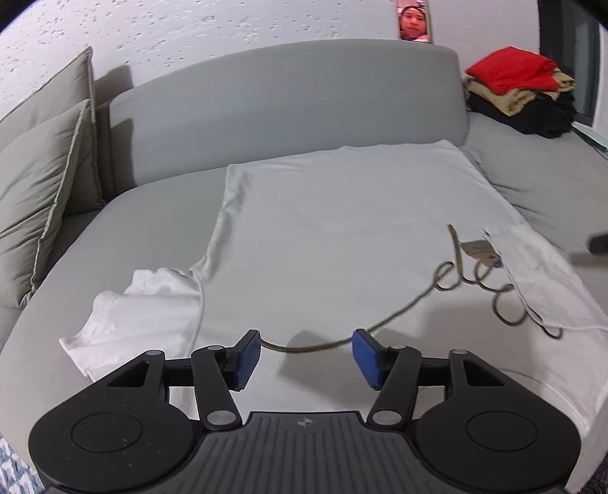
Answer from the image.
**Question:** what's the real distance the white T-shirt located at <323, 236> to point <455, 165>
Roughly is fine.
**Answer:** 12 inches

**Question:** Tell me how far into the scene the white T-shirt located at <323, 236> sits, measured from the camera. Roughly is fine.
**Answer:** 12 inches

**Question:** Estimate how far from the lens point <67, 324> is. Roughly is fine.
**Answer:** 10 inches

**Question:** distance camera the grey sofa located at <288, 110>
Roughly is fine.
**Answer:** 20 inches

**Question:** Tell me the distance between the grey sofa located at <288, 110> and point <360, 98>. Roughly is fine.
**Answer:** 6 inches

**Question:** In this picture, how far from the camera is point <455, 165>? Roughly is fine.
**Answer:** 17 inches

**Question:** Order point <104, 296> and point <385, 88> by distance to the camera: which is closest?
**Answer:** point <104, 296>

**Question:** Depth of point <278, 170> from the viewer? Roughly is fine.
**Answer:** 18 inches

